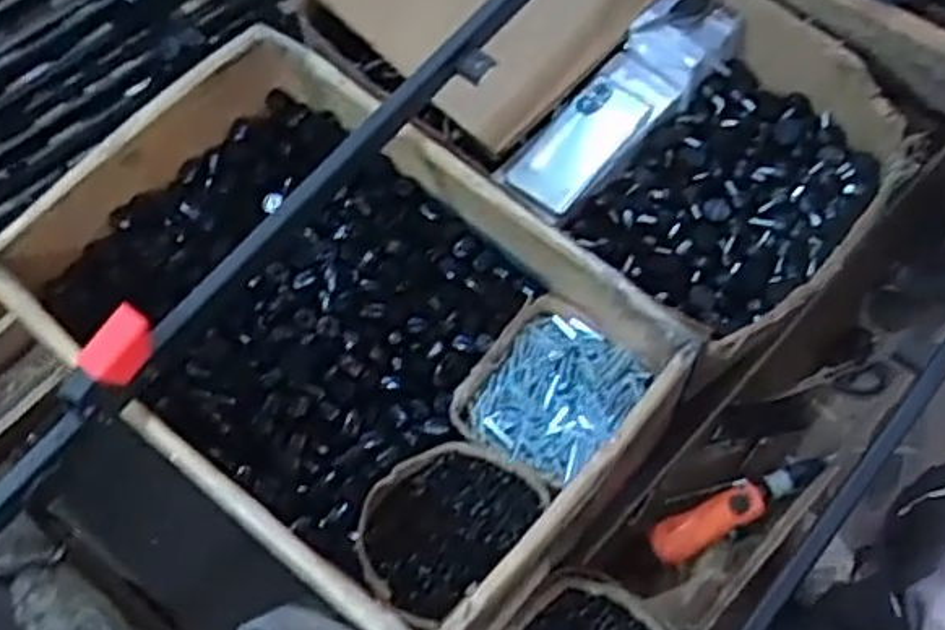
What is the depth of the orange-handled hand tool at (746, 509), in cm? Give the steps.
Edges: (652, 554), (830, 460)
True size parallel to the image plane: about 19.1 cm
Size in pixels = sqrt((830 - 652)^2 + (554 - 460)^2) = 201 px
Focal length: about 990 px
Distance from the camera = focal length * true size / size in pixels = 990 * 19.1 / 201 = 94.1 cm
